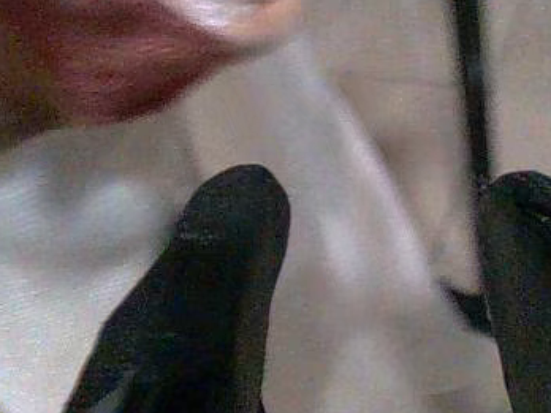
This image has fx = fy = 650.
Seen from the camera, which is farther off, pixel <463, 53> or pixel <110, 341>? Pixel <463, 53>.
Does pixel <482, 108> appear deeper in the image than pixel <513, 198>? Yep.
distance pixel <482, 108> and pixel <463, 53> Roughly 0.059 m.
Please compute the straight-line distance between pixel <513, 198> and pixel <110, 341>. Roughly 0.055 m.
